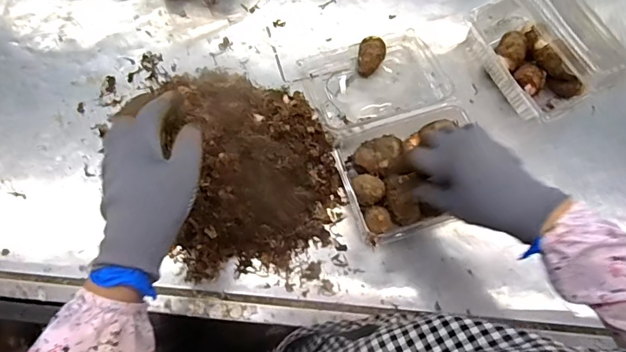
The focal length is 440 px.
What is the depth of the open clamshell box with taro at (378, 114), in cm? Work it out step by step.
Endpoints: (355, 45), (436, 225)
Actual span ≈ 24.3 cm
Span in the image = √((436 - 355)² + (225 - 45)²) = 197 px
Depth = focal length × actual span / span in the image = 440 × 24.3 / 197 = 54.3 cm
